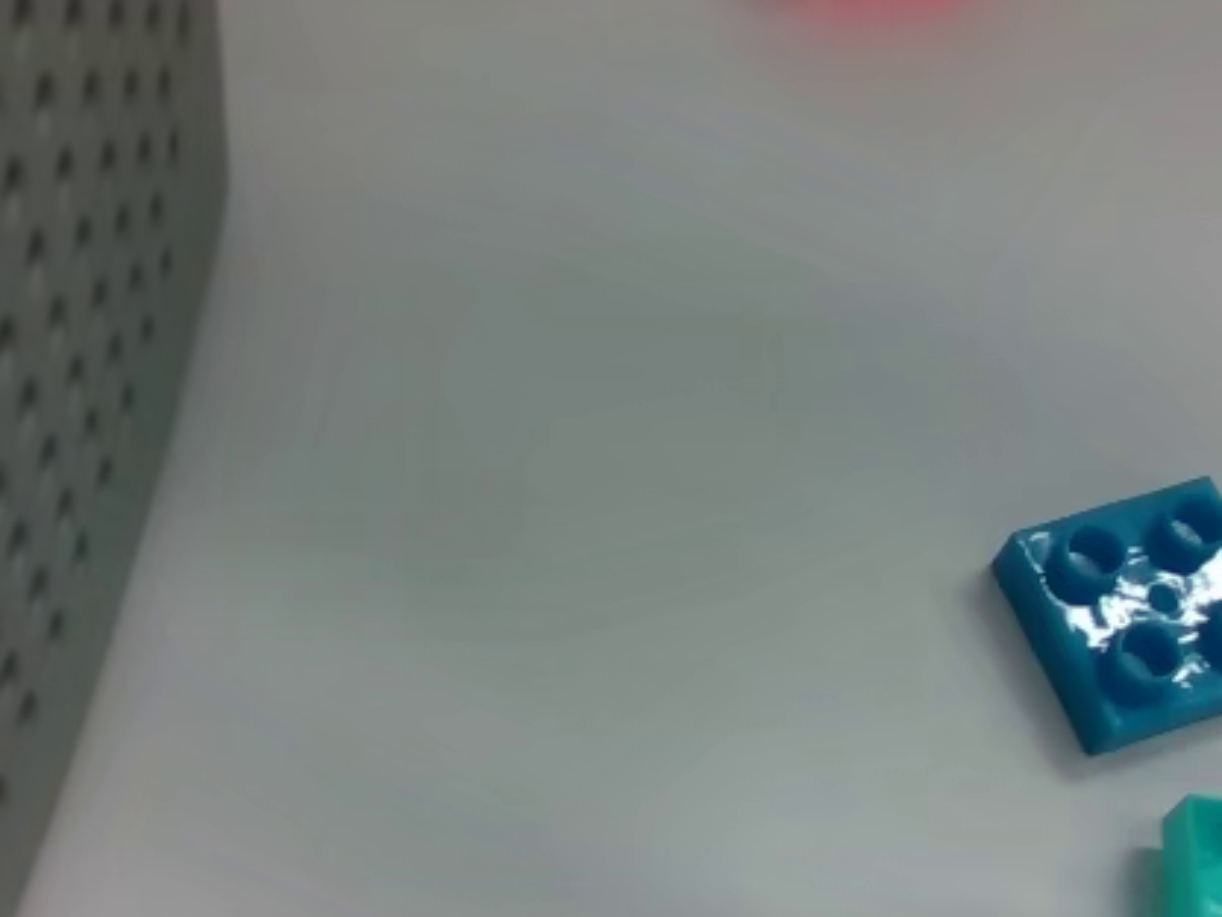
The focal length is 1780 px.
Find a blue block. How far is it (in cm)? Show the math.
Pixel: (1150, 612)
Endpoints: (1100, 510), (1204, 718)
Apparent size = sqrt((1204 - 1100)^2 + (718 - 510)^2) = 233 px
Actual size: about 3.1 cm
Distance from the camera = focal length * actual size / apparent size = 1780 * 3.1 / 233 = 23.7 cm
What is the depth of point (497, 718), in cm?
23.8
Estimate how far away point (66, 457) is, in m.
0.194
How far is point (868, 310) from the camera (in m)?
0.273
